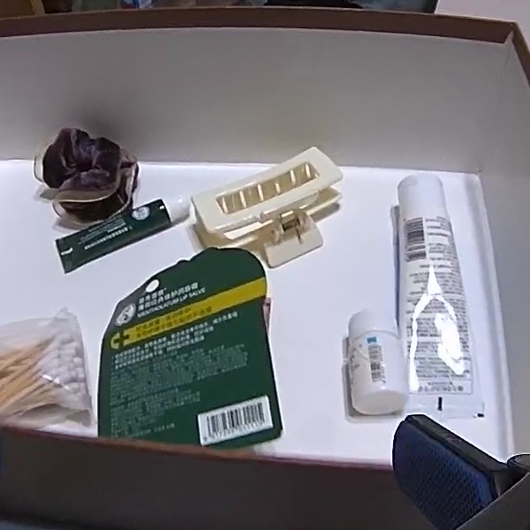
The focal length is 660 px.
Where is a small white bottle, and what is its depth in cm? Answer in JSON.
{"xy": [374, 364], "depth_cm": 30.0}
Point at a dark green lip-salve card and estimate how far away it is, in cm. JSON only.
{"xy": [189, 359], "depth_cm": 29.8}
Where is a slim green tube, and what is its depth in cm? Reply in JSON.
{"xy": [118, 236], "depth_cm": 39.0}
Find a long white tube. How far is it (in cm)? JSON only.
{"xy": [436, 306], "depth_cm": 32.6}
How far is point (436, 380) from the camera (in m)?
0.310
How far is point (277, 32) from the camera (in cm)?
34.3
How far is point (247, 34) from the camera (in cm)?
34.7
